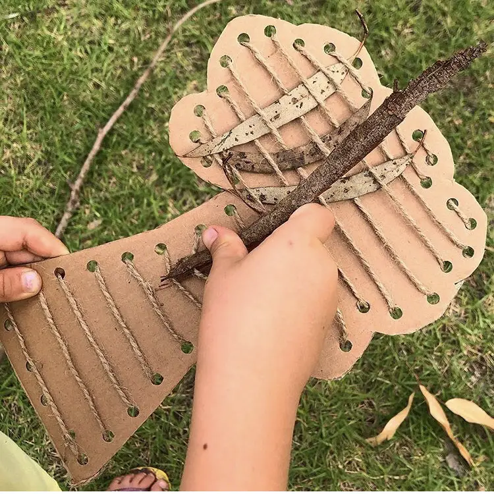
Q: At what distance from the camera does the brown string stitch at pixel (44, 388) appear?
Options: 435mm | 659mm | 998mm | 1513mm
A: 435mm
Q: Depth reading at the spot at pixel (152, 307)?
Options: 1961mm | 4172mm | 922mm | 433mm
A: 433mm
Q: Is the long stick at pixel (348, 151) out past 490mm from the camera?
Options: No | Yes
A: No
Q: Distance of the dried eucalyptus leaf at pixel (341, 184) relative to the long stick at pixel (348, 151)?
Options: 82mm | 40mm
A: 40mm
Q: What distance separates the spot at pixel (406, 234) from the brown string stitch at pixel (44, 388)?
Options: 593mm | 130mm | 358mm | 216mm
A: 216mm
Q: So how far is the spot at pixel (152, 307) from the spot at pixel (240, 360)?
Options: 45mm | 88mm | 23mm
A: 88mm
